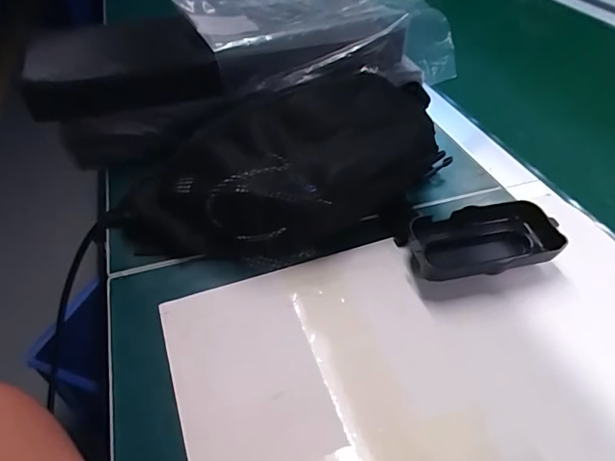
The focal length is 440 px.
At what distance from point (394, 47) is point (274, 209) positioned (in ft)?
0.745

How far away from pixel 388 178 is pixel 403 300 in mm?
105

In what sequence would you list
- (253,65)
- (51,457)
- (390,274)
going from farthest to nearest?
(253,65) → (390,274) → (51,457)

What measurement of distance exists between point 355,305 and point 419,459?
105 mm

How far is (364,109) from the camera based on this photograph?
0.401 meters

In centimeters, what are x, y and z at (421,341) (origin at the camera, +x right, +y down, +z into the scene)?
(7.7, 7.5, 30.0)

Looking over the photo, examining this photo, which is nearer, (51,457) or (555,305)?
(51,457)

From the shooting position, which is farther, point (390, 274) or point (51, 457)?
point (390, 274)

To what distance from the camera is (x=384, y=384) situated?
0.277 m

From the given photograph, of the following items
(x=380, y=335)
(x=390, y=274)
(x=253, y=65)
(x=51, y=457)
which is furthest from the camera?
(x=253, y=65)

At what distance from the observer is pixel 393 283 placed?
32.6cm

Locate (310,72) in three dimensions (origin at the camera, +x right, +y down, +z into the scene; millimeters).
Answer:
(2, -152, 425)

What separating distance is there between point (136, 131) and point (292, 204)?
7.05 inches

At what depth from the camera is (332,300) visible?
0.316m

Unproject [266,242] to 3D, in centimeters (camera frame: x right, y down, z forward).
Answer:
(-3.2, 0.9, 34.0)

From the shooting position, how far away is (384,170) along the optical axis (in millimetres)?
364

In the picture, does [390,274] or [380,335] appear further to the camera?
[390,274]

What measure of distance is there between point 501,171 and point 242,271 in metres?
0.275

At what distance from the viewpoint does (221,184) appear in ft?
1.100

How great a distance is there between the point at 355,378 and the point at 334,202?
0.139m

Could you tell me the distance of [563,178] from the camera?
101.7cm

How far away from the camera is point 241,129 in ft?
1.161

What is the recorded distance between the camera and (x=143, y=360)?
0.951 feet
